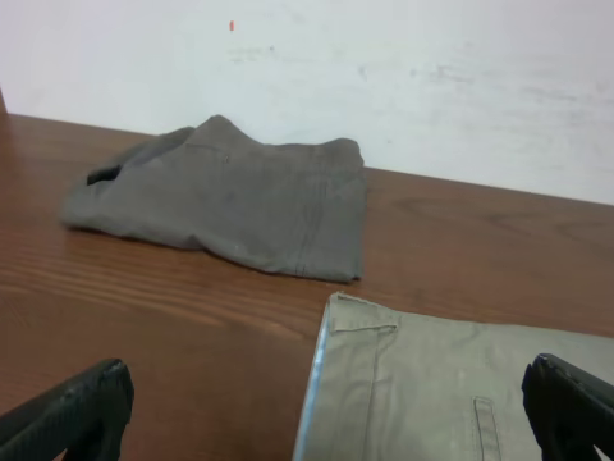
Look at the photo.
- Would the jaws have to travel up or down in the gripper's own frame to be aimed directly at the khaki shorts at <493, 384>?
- Go down.
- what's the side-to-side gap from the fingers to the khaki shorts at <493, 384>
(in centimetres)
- Approximately 12.1 cm right.
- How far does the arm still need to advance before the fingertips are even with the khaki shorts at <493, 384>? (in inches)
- Close to 6.1 in.
